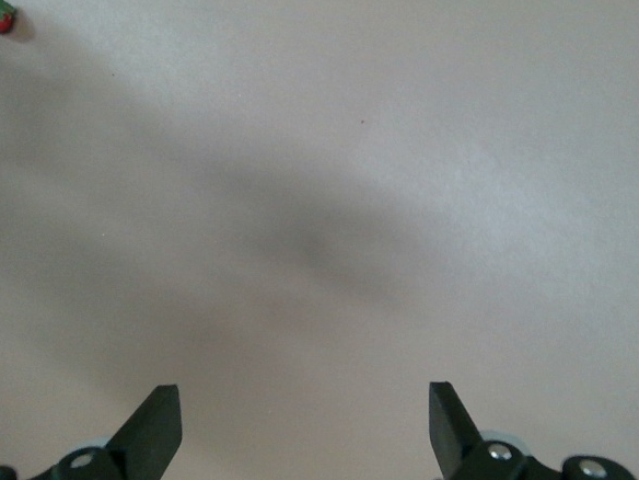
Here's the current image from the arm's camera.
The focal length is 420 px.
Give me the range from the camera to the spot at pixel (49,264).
Estimated at 45.0 centimeters.
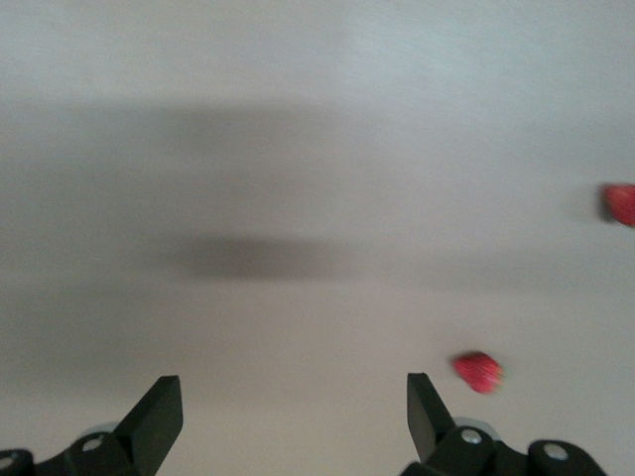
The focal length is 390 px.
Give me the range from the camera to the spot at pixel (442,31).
Estimated at 24.3 centimeters.
